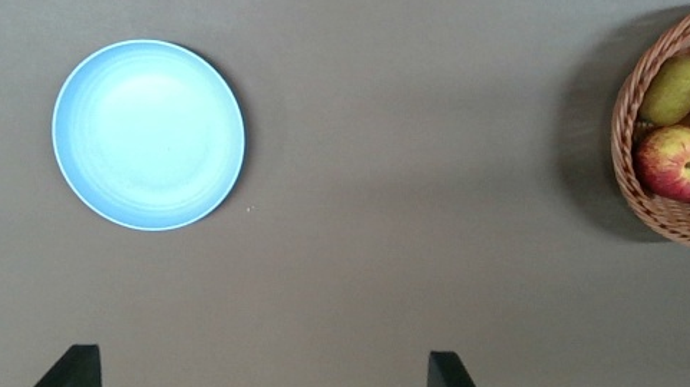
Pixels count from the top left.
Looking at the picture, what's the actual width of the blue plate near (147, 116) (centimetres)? Around 19.8 cm
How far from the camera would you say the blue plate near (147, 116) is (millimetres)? Around 587 mm
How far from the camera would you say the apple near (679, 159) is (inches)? Around 20.2 in
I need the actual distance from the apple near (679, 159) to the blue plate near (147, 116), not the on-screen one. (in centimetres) Around 52.3 cm
